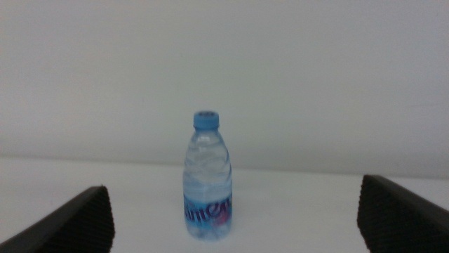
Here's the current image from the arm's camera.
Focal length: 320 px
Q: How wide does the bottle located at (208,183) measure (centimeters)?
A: about 5.9 cm
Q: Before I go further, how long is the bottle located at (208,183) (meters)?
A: about 0.166 m
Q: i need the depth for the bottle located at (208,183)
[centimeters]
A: about 37.9 cm
